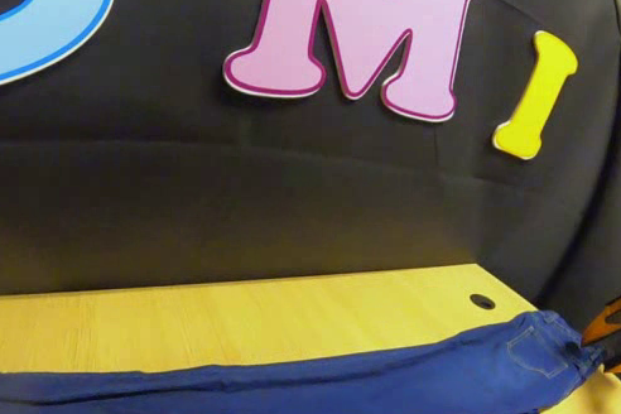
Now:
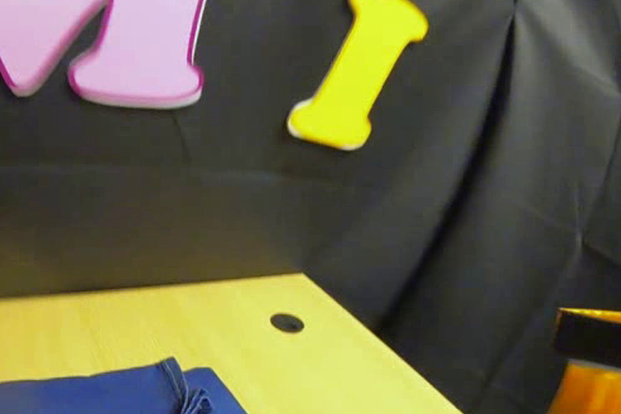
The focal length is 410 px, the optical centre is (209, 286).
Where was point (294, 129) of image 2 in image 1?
[496, 143]
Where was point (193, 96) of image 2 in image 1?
[448, 116]
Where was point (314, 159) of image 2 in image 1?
[502, 167]
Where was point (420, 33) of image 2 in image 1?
[574, 68]
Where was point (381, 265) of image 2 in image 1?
[537, 257]
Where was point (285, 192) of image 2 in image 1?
[488, 195]
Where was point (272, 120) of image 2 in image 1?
[480, 134]
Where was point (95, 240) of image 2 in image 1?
[365, 228]
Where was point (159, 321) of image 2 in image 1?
[397, 300]
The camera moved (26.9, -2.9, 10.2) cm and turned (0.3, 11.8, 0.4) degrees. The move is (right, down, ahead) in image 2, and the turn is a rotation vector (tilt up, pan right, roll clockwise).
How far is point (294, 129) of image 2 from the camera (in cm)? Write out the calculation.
Same point in image 1: (496, 143)
Lens distortion: too large to triangulate
Depth: about 53.0 cm
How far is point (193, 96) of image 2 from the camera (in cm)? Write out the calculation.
Same point in image 1: (448, 116)
Lens distortion: too large to triangulate
Depth: about 43.6 cm
